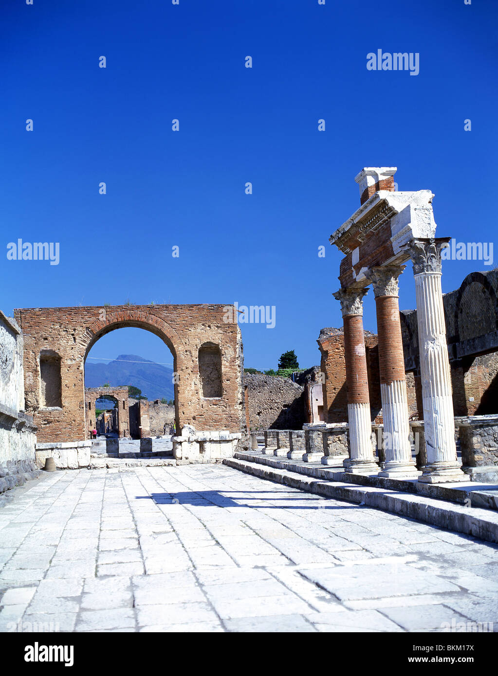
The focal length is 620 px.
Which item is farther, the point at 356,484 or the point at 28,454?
the point at 28,454

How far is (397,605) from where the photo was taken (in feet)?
12.1

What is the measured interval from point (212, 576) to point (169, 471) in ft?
42.1

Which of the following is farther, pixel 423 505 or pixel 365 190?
pixel 365 190

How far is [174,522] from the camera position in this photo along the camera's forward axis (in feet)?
25.0

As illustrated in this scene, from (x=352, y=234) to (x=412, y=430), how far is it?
3.50 metres

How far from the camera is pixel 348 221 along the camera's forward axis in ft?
34.9

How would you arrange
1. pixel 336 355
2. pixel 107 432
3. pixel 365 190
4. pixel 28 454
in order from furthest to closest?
pixel 107 432
pixel 336 355
pixel 28 454
pixel 365 190

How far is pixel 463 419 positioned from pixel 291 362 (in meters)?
62.1

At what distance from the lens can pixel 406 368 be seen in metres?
23.0

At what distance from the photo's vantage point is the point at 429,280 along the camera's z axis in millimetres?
8297

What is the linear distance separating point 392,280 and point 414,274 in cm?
137

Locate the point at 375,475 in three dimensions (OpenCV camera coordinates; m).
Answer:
(1.91, 2.08, 9.34)

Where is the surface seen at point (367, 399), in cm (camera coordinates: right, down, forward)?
(207, 107, 1085)

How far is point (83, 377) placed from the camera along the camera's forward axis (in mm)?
20188

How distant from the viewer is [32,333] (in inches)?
787

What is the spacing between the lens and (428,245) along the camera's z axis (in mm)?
8328

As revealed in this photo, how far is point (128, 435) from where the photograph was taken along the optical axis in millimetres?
48094

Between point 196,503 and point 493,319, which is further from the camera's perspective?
point 493,319

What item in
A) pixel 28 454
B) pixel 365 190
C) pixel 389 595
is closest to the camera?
pixel 389 595

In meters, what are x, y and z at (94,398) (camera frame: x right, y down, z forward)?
(-11.74, 4.60, 47.03)

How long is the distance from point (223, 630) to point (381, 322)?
23.2 feet
